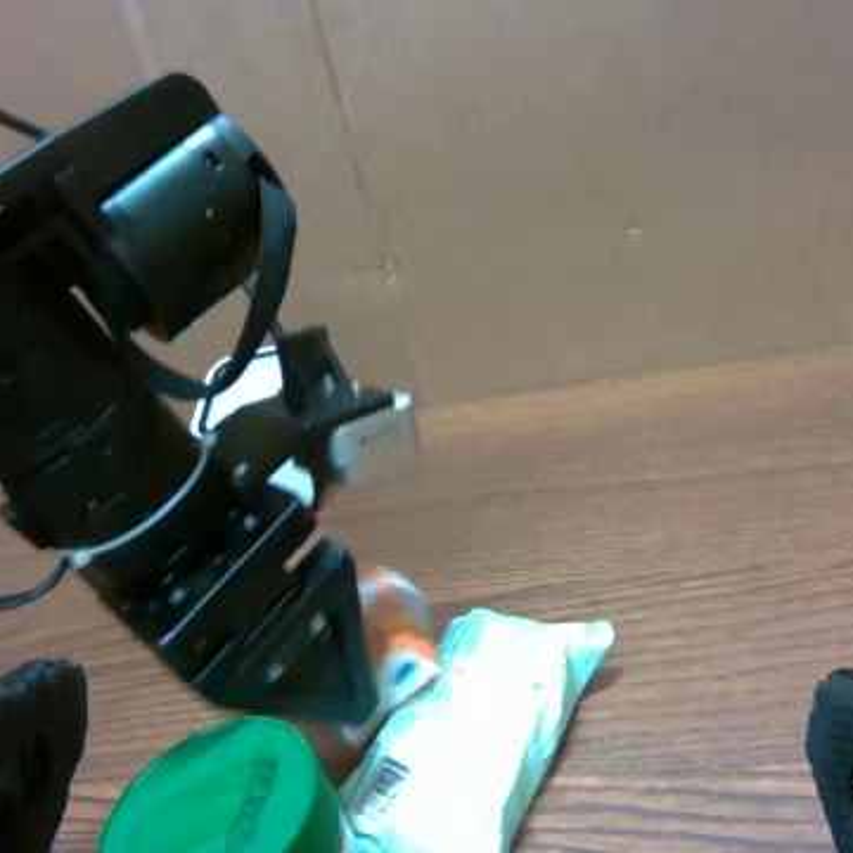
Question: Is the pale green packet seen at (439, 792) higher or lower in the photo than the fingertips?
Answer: lower

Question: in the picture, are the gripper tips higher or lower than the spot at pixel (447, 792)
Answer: higher

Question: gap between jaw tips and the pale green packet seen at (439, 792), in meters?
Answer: 0.213 meters

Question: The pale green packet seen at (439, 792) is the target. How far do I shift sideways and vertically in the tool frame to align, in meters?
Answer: left: 0.003 meters, then down: 0.170 meters

